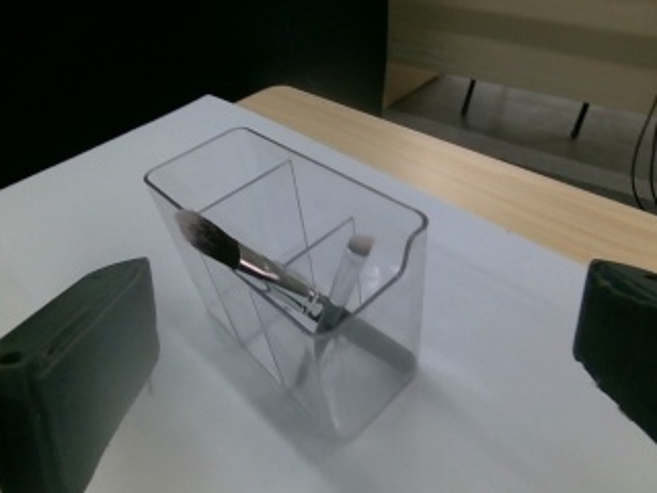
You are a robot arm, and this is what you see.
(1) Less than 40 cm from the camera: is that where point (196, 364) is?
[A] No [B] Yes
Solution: [B] Yes
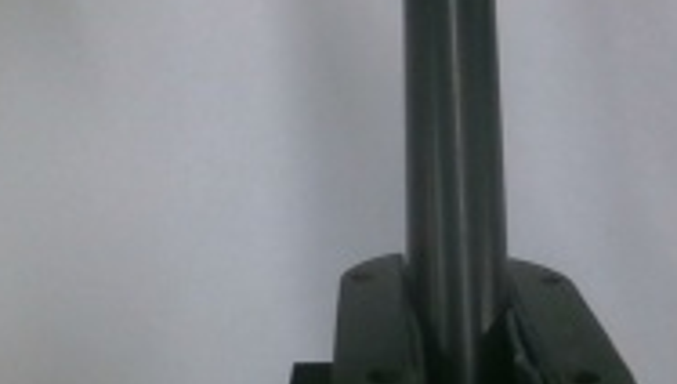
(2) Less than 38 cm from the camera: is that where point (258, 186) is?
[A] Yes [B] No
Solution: [A] Yes
